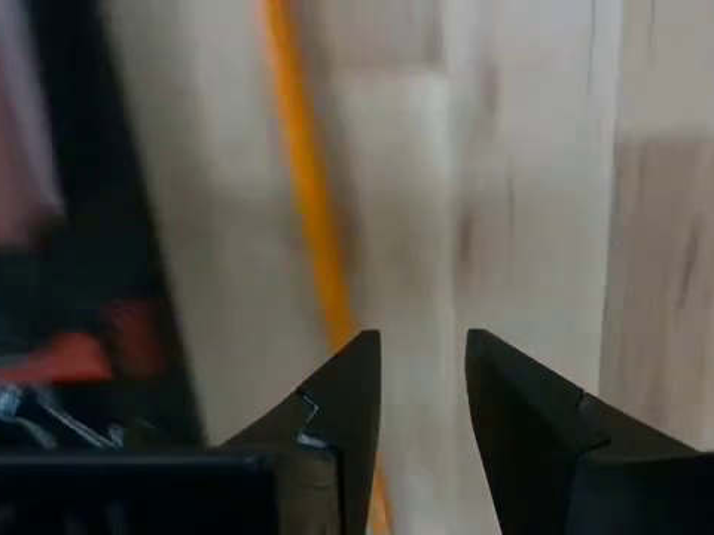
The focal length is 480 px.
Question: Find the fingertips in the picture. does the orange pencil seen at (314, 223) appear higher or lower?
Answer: The orange pencil seen at (314, 223) is higher in the picture.

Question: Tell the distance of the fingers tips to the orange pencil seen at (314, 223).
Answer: It measures 48 millimetres.

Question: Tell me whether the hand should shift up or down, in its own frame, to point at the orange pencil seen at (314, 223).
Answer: It's up in the gripper's frame.

